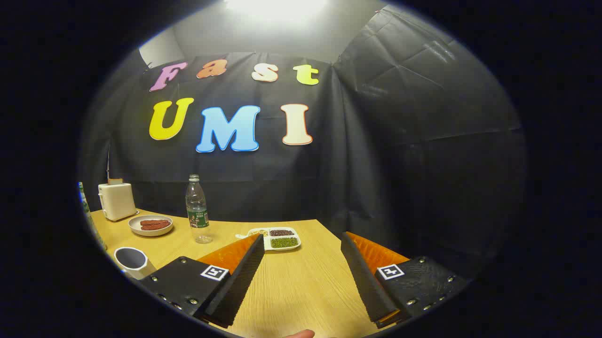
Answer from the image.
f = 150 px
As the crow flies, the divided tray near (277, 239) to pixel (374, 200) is four hundred seventy-four millimetres.
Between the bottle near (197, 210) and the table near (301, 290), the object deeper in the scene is the bottle.
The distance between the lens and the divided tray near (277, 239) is three hundred thirty-four millimetres.
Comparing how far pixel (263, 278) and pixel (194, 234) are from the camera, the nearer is pixel (263, 278).
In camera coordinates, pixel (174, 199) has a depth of five hundred forty millimetres.
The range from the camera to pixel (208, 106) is six hundred fifteen millimetres.
